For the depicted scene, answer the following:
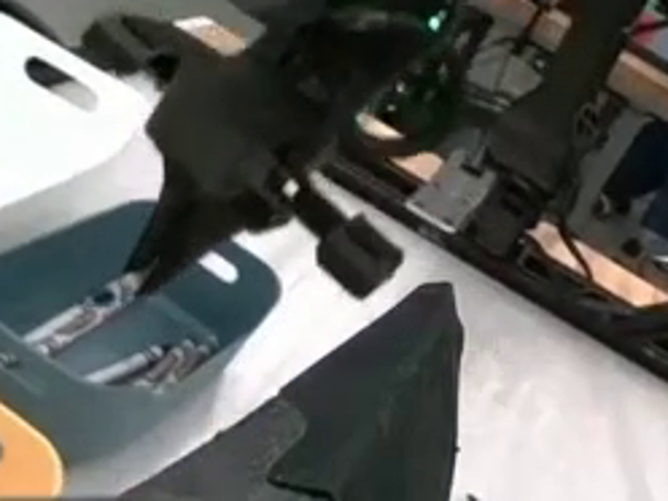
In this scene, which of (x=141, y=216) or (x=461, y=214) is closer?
(x=141, y=216)

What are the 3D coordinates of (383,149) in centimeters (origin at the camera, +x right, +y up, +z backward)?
(5.2, 10.2, -88.2)

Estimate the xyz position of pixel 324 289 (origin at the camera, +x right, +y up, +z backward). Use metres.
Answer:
(-0.004, -0.028, -0.665)

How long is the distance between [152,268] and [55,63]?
0.22m

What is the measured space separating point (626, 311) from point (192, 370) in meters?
0.42

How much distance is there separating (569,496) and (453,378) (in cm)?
52.2

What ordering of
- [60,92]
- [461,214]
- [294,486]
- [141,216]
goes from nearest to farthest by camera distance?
[294,486]
[141,216]
[60,92]
[461,214]

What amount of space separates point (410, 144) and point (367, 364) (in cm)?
85.8

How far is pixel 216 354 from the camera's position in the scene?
495 millimetres

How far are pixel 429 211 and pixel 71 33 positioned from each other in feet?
7.26

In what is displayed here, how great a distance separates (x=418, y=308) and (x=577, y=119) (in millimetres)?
640

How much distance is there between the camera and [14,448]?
0.38 metres

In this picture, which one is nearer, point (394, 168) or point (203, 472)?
point (203, 472)

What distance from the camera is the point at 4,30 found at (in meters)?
0.61

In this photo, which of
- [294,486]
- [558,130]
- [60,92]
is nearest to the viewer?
[294,486]

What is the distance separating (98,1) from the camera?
118.48 inches

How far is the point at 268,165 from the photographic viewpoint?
0.38 meters

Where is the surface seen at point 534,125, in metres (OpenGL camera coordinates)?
(0.167, 0.104, -0.709)

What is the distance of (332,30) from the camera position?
1.241 feet

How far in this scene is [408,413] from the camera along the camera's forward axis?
0.08m

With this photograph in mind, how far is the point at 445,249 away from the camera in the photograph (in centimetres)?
78.7

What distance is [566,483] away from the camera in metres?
0.58
